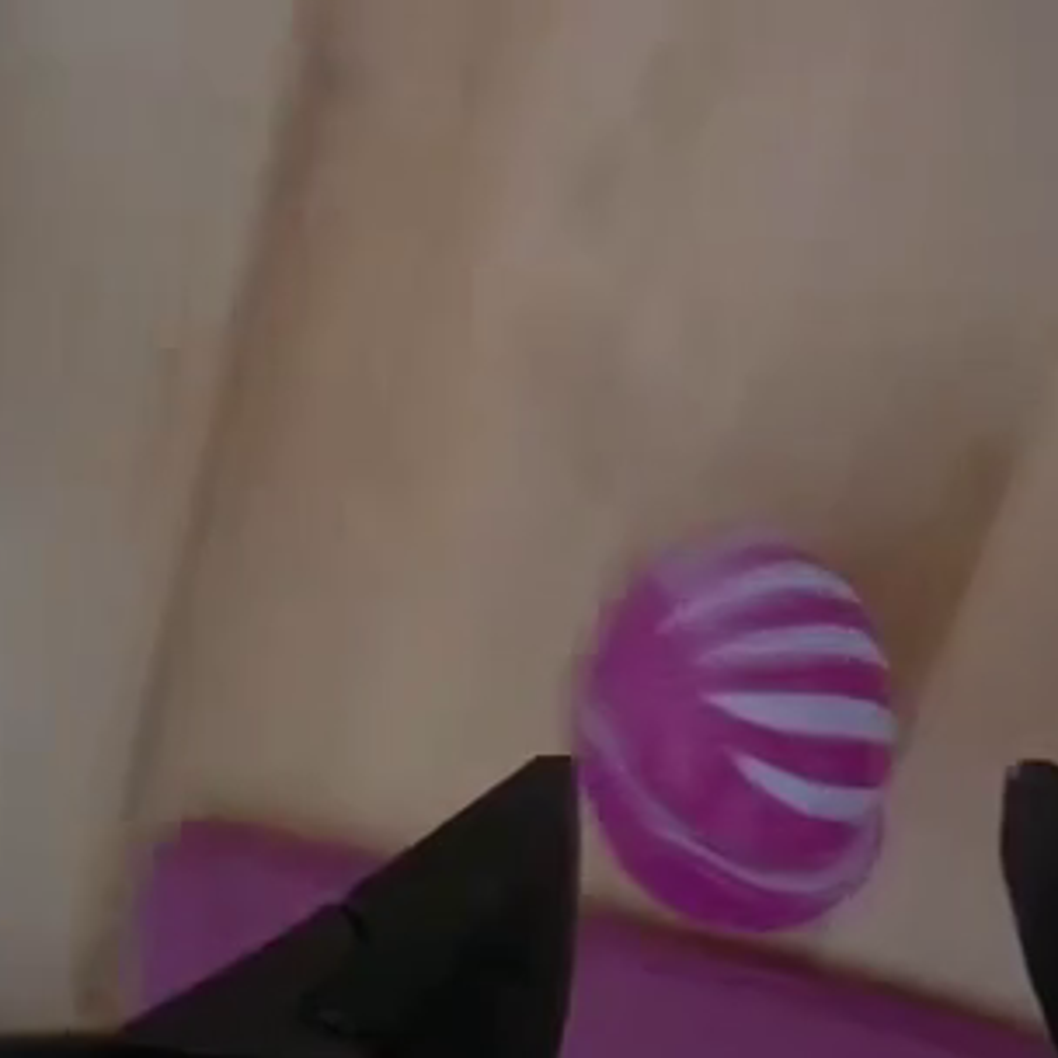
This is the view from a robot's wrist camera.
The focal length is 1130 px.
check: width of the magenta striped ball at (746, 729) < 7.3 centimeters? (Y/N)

Y.

